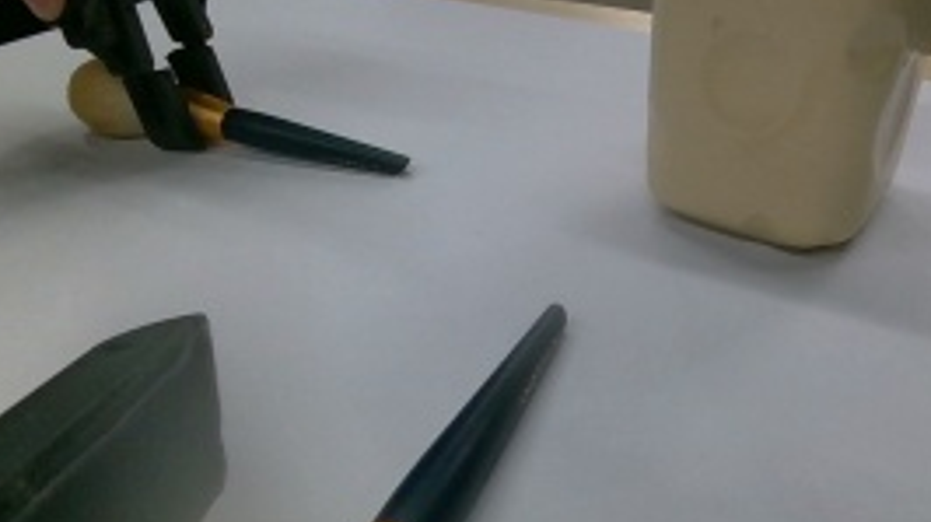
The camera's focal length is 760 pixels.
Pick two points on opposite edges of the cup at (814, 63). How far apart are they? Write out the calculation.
True span ≈ 8.7 cm
Edges: (651, 52), (919, 70)
Span in pixels = sqrt((919 - 651)^2 + (70 - 52)^2) = 269 px
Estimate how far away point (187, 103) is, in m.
0.364
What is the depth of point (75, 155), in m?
0.375
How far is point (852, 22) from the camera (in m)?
0.219
